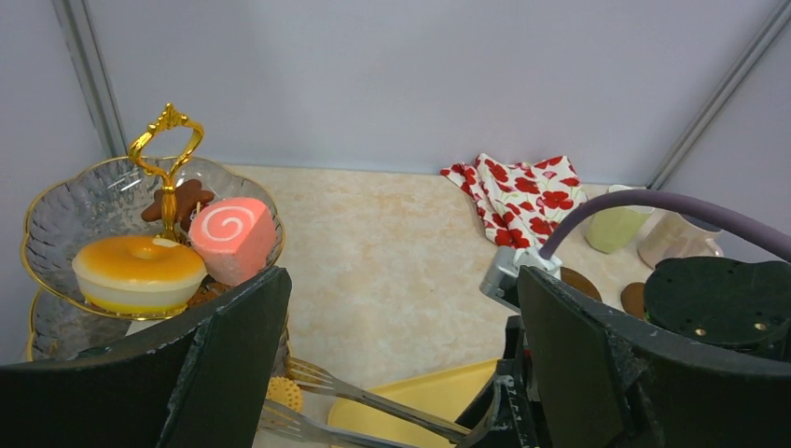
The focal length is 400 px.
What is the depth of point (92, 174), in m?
0.290
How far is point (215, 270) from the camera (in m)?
0.267
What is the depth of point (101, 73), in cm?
61.9
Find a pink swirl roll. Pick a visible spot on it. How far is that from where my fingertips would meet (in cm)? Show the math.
Where the fingertips would meet: at (402, 276), depth ≈ 14.9 cm
Pink swirl roll: at (231, 229), depth ≈ 27.3 cm
Forward = object depth − fingertip depth = 27.3 − 14.9 = 12.4 cm
Right of the fingertips ≈ -11.6 cm
Down from the fingertips ≈ -1.6 cm
Distance = √(forward² + right² + down²) = √(12.4² + (-11.6)² + (-1.6)²) = 17.1 cm
